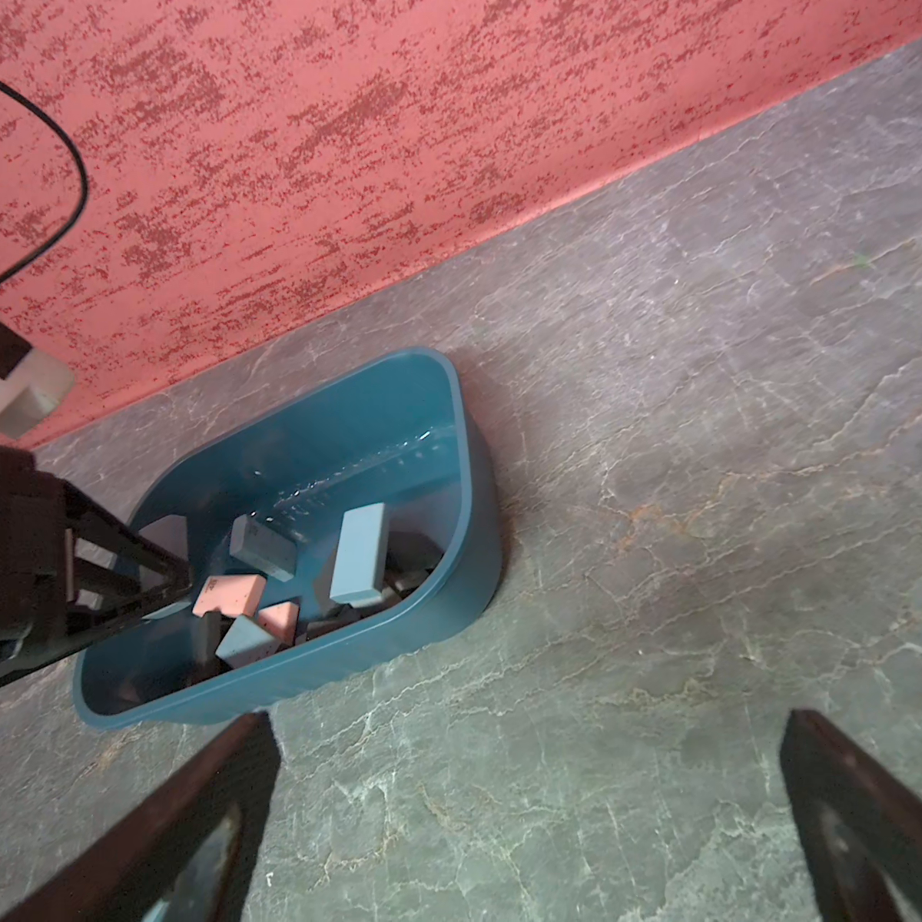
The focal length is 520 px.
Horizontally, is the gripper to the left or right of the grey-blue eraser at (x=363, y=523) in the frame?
Right
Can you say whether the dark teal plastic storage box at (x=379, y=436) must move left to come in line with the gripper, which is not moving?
No
